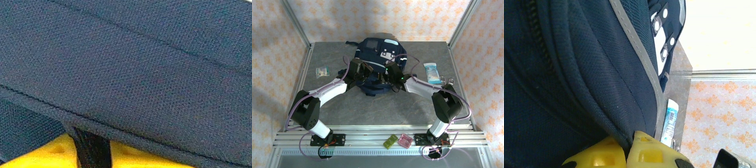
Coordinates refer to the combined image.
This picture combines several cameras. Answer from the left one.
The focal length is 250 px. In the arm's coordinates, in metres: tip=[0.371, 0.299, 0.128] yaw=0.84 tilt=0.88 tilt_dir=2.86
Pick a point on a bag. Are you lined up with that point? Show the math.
Bag: pixel (133, 64)
Going straight down, the gripper lands at: (98, 150)
Offset right in the picture ~ 0.020 m
Offset up in the picture ~ 0.027 m
Picture right, in the arm's axes = (cos(yaw), sin(yaw)) = (cos(0.84), sin(0.84)) = (0.667, 0.745)
Picture up, in the arm's axes = (-sin(yaw), cos(yaw)) = (-0.745, 0.667)
Move = offset right * picture right + offset up * picture up = 0.020 * (0.667, 0.745) + 0.027 * (-0.745, 0.667) = (-0.007, 0.033) m
New position = tip + move = (0.371, 0.299) + (-0.007, 0.033) = (0.364, 0.332) m
Length of the move = sqrt((-0.007)**2 + 0.033**2) = 0.034 m
Lined up (within 0.02 m)? 0.034 >= 0.02, so no
